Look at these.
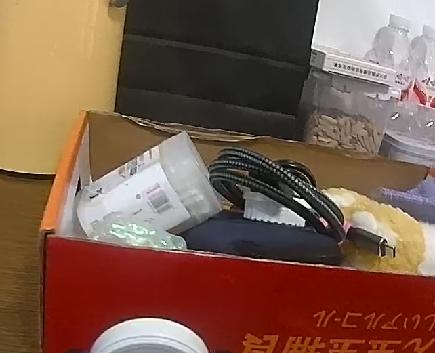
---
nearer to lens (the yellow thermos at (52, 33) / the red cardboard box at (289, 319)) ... red cardboard box
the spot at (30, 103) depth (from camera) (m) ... 0.408
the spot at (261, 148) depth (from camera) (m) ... 0.425
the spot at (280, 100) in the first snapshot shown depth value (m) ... 0.596
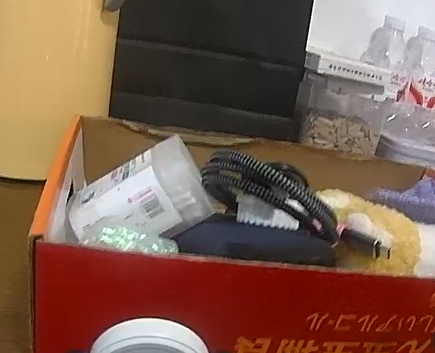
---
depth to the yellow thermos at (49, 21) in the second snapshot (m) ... 0.391
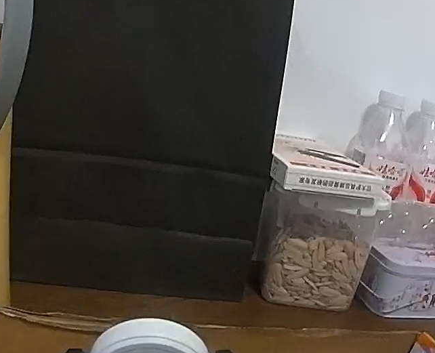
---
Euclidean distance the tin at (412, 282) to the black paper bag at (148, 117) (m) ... 0.315
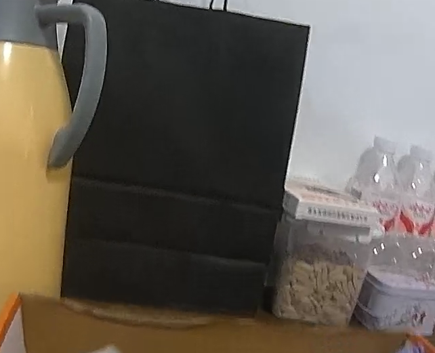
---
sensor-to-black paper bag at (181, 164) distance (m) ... 0.526
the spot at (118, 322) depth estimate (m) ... 0.347
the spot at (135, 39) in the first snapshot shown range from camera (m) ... 0.554
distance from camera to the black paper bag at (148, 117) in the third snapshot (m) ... 0.442
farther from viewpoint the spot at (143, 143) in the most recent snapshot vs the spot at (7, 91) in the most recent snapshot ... spot at (143, 143) in the most recent snapshot
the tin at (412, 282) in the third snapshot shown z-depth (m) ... 0.496
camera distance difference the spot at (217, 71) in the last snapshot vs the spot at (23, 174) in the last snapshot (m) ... 0.156
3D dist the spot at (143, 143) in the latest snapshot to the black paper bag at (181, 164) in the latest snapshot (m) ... 0.045
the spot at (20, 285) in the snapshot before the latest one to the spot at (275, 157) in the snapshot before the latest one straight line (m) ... 0.266
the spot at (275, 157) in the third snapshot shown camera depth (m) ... 0.452
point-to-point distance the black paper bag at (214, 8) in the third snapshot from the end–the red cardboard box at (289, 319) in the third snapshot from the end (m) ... 0.431
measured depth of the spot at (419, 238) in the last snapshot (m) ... 0.653
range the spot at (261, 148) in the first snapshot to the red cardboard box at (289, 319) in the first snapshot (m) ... 0.230
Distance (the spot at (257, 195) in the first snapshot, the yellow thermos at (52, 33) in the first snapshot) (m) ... 0.232
